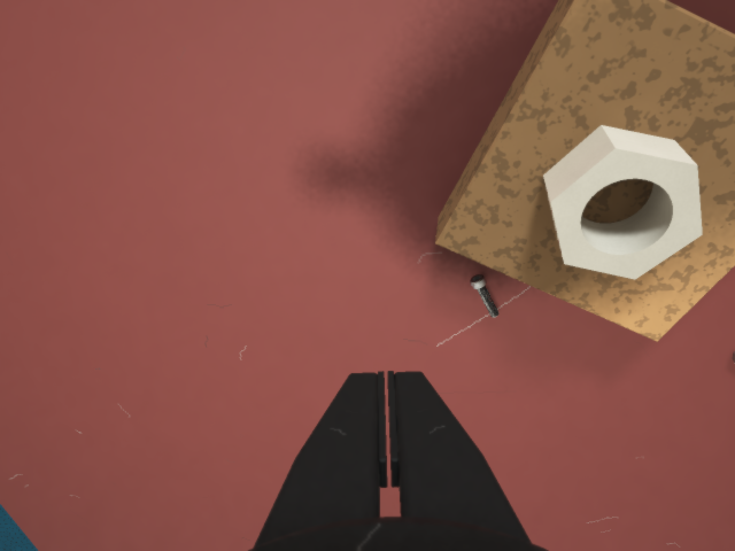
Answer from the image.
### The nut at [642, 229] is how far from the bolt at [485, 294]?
7 cm

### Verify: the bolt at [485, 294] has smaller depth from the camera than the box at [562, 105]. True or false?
false

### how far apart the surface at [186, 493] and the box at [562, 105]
33 cm

